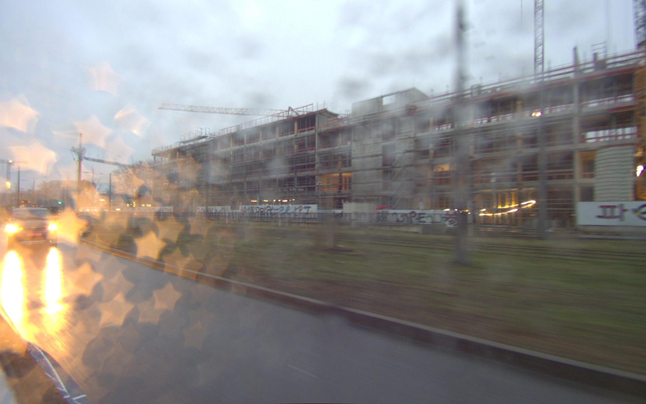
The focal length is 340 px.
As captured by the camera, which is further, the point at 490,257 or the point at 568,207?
the point at 568,207

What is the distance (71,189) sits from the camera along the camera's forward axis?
3947cm

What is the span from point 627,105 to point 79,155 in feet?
186

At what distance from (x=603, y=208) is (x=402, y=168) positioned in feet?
80.2

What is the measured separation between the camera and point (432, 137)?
4703 centimetres

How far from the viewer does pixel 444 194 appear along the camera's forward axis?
45.8 meters

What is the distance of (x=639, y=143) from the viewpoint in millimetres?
30988

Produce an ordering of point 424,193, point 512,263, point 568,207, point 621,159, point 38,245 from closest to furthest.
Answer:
point 512,263 < point 38,245 < point 621,159 < point 568,207 < point 424,193

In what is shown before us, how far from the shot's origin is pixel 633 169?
28.5 metres

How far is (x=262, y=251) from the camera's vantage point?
1121 centimetres

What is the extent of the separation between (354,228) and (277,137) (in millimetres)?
42415

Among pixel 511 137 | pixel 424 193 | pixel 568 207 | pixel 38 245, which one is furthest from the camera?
pixel 424 193

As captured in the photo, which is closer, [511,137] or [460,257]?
[460,257]

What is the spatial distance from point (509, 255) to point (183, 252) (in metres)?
11.2

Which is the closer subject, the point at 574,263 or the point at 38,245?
the point at 574,263

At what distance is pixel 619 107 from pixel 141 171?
45.2 metres

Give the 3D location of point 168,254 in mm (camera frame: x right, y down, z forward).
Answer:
(-4468, 1568, 10049)

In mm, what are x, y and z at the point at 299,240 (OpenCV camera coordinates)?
(-1011, 2098, 18243)

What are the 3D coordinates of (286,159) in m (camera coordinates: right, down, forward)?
(-6.44, -8.04, 67.56)

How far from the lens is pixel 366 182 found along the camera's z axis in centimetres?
5193

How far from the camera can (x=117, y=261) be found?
31.4 ft

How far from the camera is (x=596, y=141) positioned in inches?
1387

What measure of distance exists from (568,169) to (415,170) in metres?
18.3
